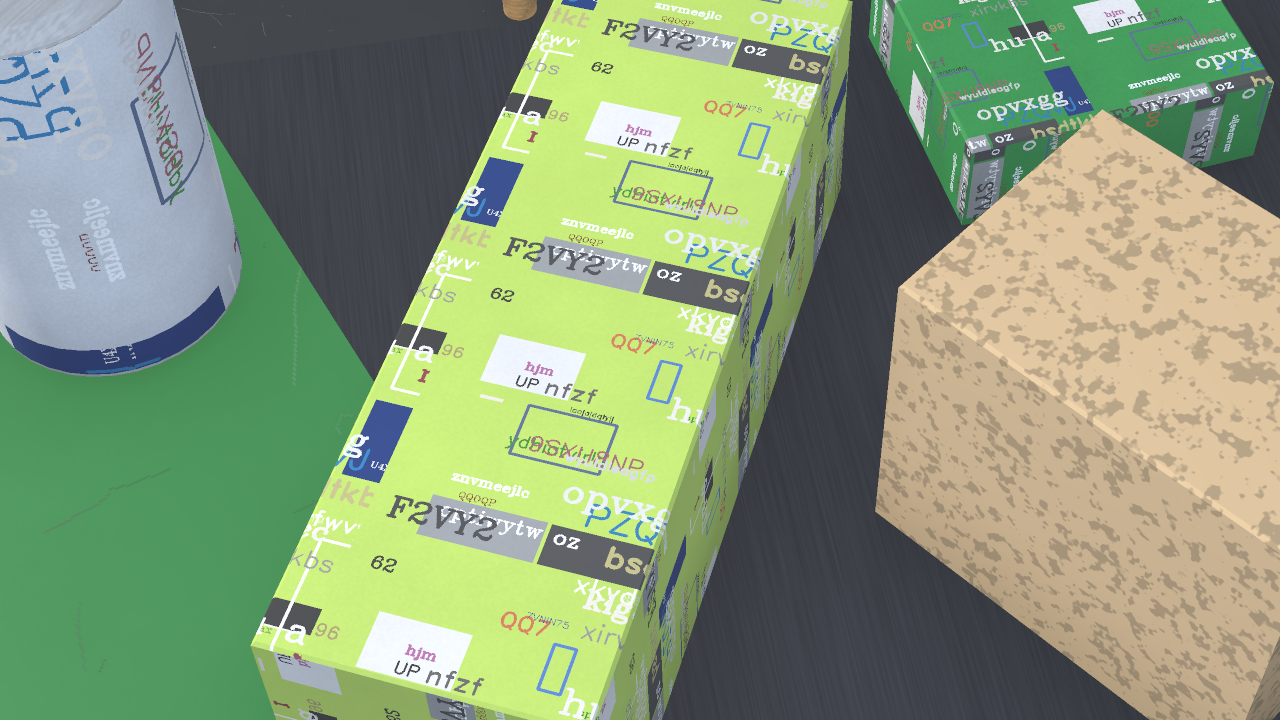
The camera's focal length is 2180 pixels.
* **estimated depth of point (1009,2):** 59 cm
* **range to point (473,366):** 47 cm
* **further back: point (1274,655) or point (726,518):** Point (726,518)
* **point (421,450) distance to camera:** 46 cm
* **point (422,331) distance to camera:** 48 cm
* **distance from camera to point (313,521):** 45 cm
